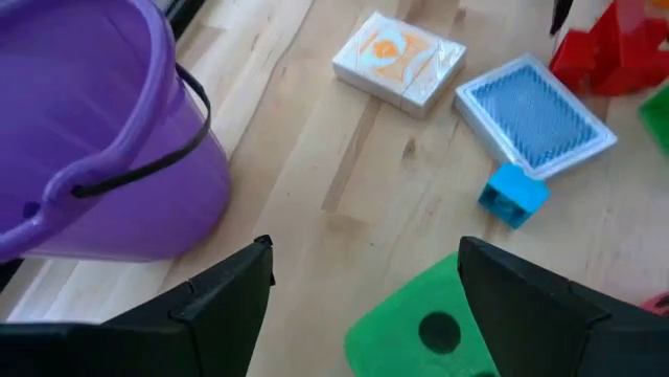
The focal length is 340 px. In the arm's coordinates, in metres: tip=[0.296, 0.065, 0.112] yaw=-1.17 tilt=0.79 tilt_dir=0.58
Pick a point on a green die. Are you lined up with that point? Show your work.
Green die: pixel (424, 325)
Spot straight below the gripper: (387, 297)
Error right in the picture ≈ 0.019 m
Error up in the picture ≈ -0.020 m
Picture right, in the arm's axes = (cos(yaw), sin(yaw)) = (cos(-1.17), sin(-1.17)) = (0.390, -0.921)
Picture up, in the arm's axes = (-sin(yaw), cos(yaw)) = (0.921, 0.390)
Move = error right * picture right + error up * picture up = 0.019 * (0.390, -0.921) + (-0.020) * (0.921, 0.390) = (-0.011, -0.025) m
Target = tip + move = (0.296, 0.065) + (-0.011, -0.025) = (0.285, 0.040) m
Length of the move = sqrt((-0.011)^2 + (-0.025)^2) = 0.027 m
Lined up (within 0.02 m)? 0.027 >= 0.02, so no
